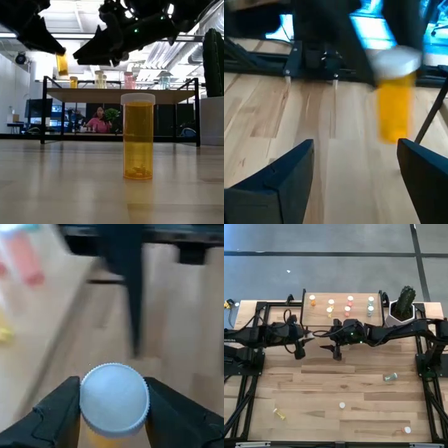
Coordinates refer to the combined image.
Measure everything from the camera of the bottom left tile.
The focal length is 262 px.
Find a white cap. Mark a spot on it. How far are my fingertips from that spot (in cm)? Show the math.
Where the fingertips would meet: at (116, 390), depth: about 11.0 cm
White cap: at (85, 403), depth: about 9.0 cm
Ahead = object depth - fingertip depth = 9.0 - 11.0 = -2.0 cm
Right of the fingertips: about -1.2 cm
Down from the fingertips: about 0.2 cm
Straight-line distance = sqrt(ahead^2 + right^2 + down^2) = sqrt((-2.0)^2 + (-1.2)^2 + 0.2^2) = 2.3 cm
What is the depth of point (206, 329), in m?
0.37
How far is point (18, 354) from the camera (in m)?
0.22
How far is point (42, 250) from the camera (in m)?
0.32
